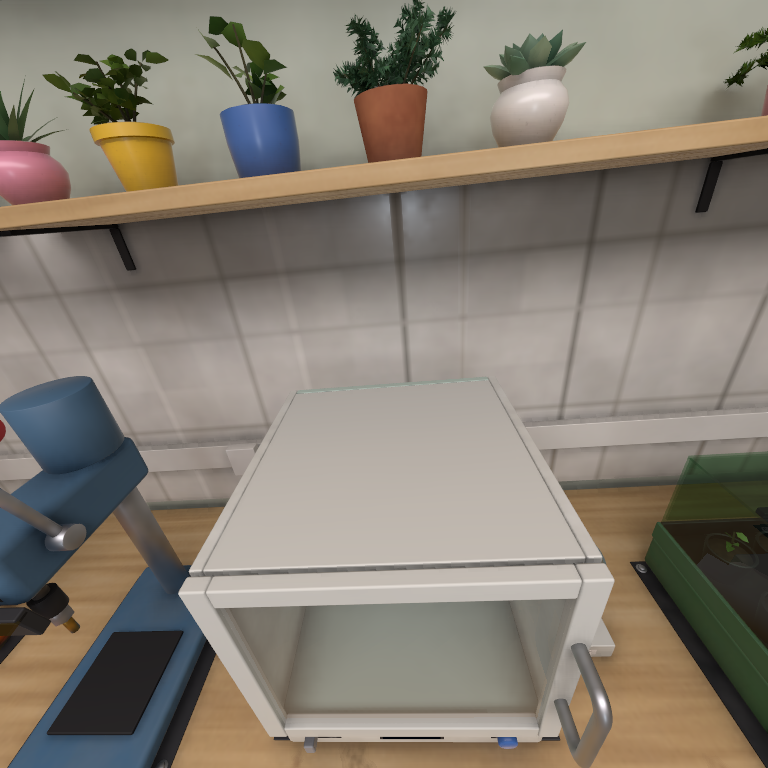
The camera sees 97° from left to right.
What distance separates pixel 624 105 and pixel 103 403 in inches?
31.73

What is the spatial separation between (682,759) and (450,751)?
26.8 cm

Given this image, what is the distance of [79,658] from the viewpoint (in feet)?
1.794

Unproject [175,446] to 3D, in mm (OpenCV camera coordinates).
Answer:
(-451, 135, 724)

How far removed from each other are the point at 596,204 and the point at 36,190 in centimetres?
73.8

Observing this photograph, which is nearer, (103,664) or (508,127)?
(508,127)

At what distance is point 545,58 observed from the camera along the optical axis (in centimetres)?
32.5

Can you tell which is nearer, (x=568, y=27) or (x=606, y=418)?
(x=568, y=27)

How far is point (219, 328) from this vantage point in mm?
607

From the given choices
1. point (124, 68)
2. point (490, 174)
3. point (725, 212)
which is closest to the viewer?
point (490, 174)

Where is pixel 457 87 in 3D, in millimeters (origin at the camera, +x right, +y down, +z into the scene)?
(98, -396, 446)

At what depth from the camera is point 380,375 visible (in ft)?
2.109

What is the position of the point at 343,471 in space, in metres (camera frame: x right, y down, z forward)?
(-0.043, 0.092, 0.353)

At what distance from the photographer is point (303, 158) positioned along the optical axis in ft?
1.602

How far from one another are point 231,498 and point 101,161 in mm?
544

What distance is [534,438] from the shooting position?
26.66 inches

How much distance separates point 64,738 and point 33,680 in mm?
160

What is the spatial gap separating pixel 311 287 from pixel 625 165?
476mm

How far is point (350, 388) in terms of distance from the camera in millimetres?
518

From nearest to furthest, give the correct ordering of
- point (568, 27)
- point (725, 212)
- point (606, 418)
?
1. point (568, 27)
2. point (725, 212)
3. point (606, 418)

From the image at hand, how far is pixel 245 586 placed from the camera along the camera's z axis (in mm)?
253

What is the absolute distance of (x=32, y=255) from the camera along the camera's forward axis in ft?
1.827

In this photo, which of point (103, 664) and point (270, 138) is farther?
point (103, 664)
